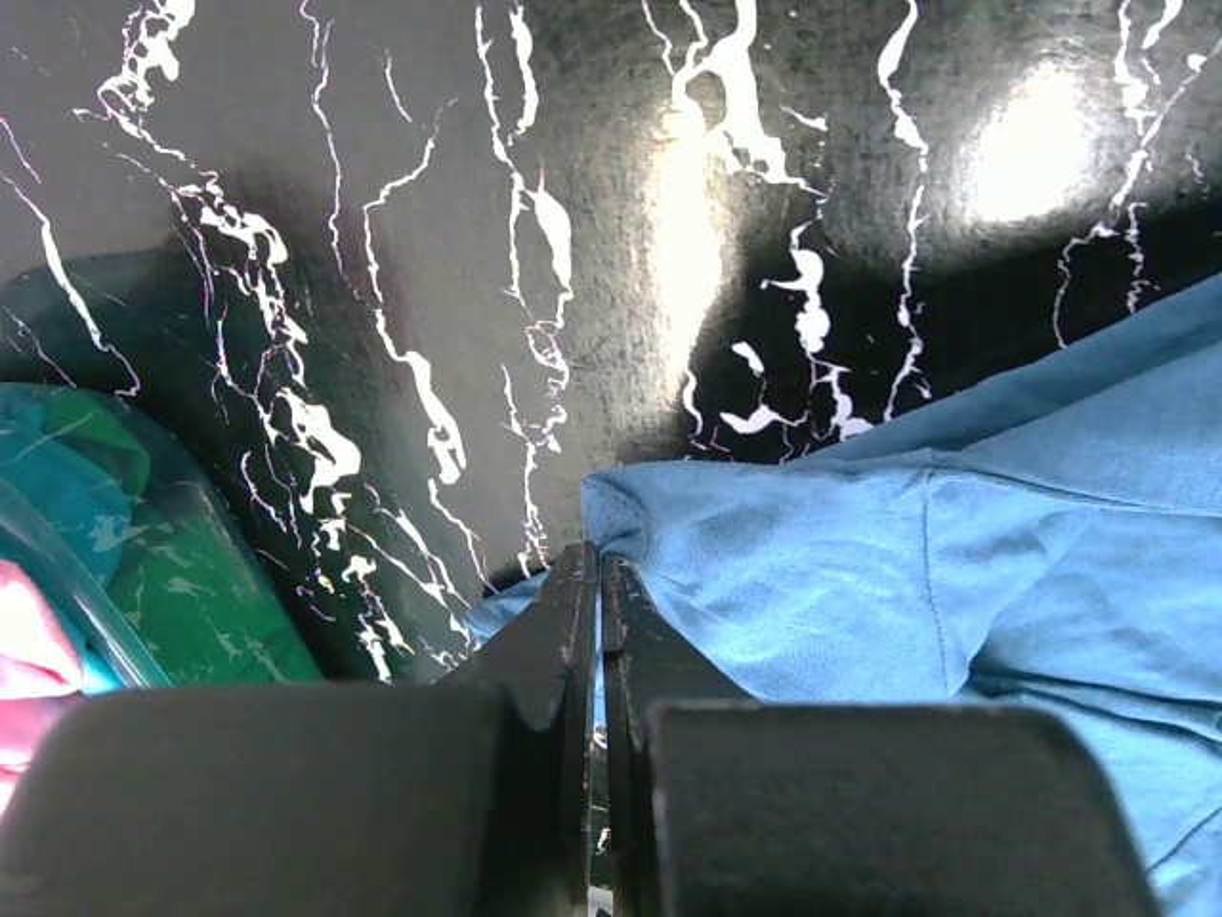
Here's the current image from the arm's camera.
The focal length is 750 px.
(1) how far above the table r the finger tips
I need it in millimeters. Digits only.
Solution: 87
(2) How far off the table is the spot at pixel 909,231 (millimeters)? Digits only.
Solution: 0
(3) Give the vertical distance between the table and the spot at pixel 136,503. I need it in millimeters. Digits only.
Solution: 32
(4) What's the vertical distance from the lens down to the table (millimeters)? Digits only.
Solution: 194
